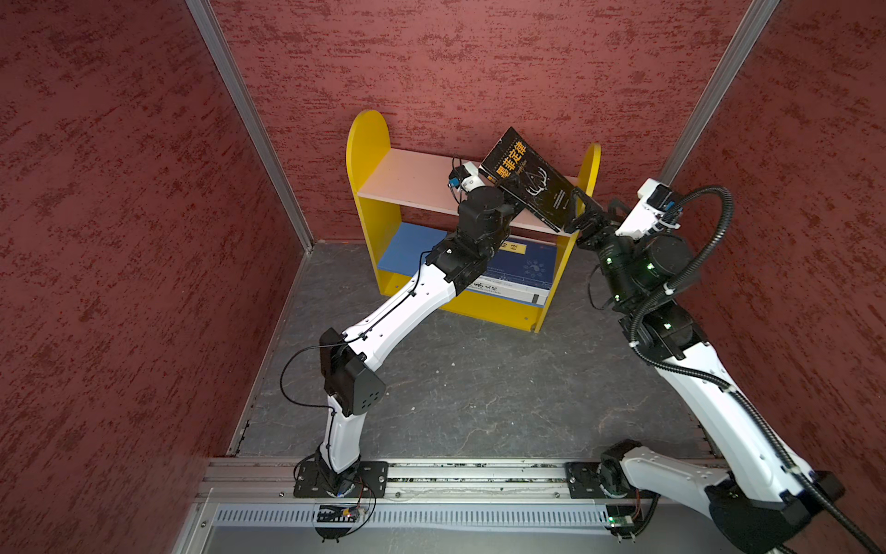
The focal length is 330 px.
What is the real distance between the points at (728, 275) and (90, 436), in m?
1.301
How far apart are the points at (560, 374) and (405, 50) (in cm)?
91.9
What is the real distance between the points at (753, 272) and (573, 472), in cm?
61.5
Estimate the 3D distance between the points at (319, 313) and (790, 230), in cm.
118.2
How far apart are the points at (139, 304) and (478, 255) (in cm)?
60.8
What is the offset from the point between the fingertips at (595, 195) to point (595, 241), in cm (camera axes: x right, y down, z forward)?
-2.4, 8.7, -5.2
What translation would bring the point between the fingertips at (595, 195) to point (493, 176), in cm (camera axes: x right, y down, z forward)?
-17.5, -5.5, 7.2
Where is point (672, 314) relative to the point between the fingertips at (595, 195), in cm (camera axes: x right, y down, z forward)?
5.5, 19.8, -12.4
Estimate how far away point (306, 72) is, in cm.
83.6
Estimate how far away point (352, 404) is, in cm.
49.7
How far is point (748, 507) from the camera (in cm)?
39.9
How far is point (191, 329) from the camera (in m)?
0.716
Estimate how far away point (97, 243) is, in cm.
52.6
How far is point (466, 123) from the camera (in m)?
0.928
